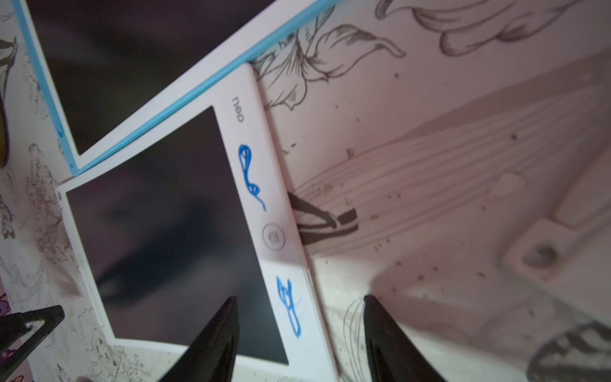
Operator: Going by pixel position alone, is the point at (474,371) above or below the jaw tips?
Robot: Below.
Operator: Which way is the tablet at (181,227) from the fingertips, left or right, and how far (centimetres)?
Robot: Left: 8.1 cm.
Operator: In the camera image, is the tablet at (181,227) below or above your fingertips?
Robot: Above.
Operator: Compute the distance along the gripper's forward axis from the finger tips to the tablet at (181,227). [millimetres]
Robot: 55 mm.
